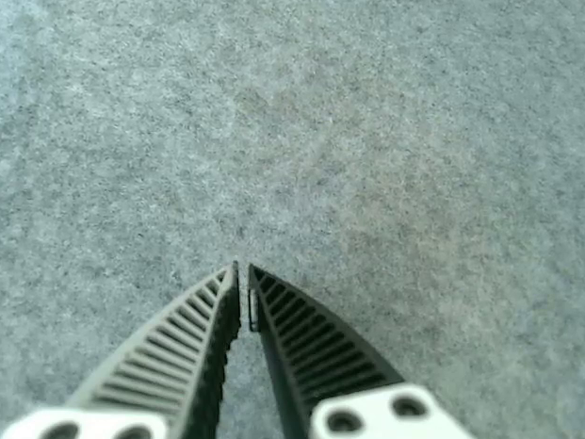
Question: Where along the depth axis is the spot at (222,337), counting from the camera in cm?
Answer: 10.9

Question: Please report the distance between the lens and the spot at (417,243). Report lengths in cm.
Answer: 19.4

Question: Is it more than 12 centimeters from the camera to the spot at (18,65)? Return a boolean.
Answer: true

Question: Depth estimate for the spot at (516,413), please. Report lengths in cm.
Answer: 18.0

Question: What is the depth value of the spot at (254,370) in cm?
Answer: 16.3

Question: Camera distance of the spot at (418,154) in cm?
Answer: 20.8

